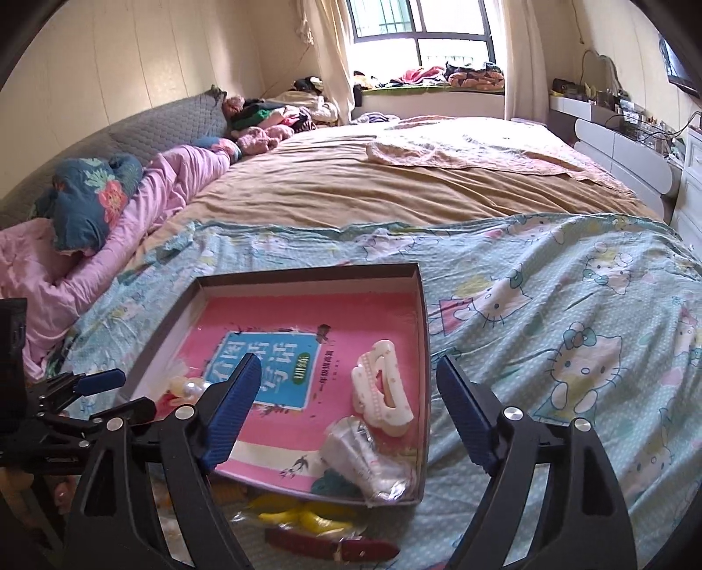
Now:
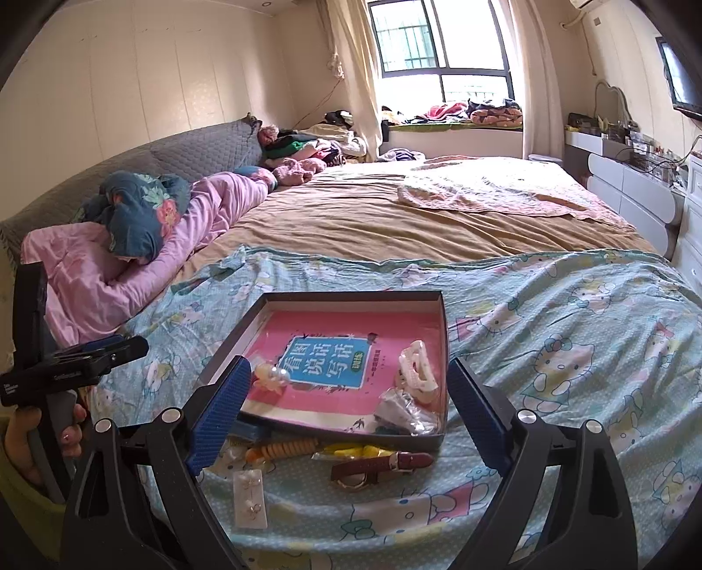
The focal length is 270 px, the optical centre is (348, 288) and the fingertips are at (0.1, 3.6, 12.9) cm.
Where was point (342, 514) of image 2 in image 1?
out of view
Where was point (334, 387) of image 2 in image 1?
[271, 406]
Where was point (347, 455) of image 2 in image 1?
[277, 522]
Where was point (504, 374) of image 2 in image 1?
[511, 388]
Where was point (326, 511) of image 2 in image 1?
out of view
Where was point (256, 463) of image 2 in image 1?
[170, 511]
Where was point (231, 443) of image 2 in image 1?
[152, 479]
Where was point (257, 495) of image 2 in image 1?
[180, 552]
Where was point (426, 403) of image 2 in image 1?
[396, 436]
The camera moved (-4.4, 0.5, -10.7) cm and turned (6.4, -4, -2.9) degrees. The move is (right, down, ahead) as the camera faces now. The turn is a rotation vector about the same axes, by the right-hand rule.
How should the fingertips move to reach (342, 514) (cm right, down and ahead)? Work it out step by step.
Same point in image 1: out of view, so can't triangulate
Depth ~ 17.2 cm
Right of the camera ~ -0.5 cm
Down from the camera ~ 19.6 cm
Offset = (right, down, depth) - fingertips = (-0.5, 19.6, 17.2) - (0.1, 3.6, 12.9) = (-0.6, 16.0, 4.3) cm
Between the fingers? no
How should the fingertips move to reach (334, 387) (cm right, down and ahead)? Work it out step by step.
Same point in image 1: (271, 406)
Lens distortion: too large to triangulate
Depth ~ 31.6 cm
Right of the camera ~ -1.6 cm
Down from the camera ~ 12.1 cm
Offset = (right, down, depth) - fingertips = (-1.6, 12.1, 31.6) - (0.1, 3.6, 12.9) = (-1.7, 8.5, 18.7) cm
Between the fingers? no
